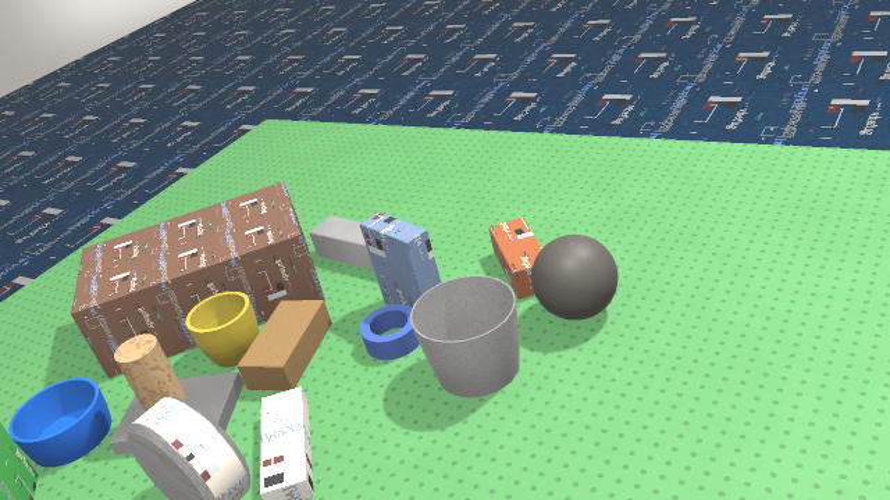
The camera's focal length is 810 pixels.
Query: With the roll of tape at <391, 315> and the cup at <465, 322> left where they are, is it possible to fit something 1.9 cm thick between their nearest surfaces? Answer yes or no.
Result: yes
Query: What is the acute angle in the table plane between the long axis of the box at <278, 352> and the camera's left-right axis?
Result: 75°
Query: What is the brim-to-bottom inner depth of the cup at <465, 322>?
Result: 5.6 cm
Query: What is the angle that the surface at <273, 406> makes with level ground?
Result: 0°
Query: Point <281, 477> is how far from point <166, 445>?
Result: 8.1 cm
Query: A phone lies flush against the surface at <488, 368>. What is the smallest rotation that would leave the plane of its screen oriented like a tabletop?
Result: 82°
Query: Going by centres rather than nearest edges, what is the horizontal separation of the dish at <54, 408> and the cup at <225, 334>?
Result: 14.4 cm
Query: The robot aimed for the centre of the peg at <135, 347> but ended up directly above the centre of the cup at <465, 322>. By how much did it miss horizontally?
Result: 24.9 cm
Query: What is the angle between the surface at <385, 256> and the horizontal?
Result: 90°
